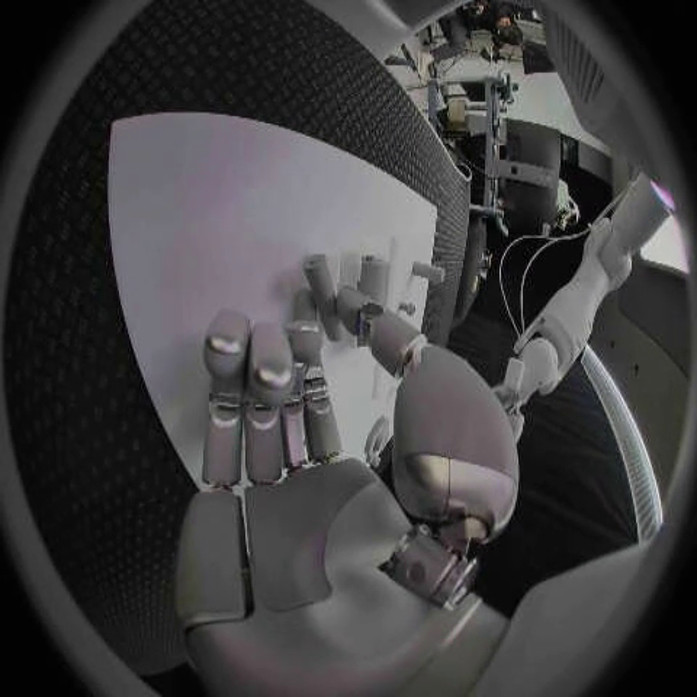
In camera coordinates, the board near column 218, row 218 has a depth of eight centimetres.
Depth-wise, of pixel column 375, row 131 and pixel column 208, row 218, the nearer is pixel column 208, row 218.
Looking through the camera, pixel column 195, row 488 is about ten centimetres away.
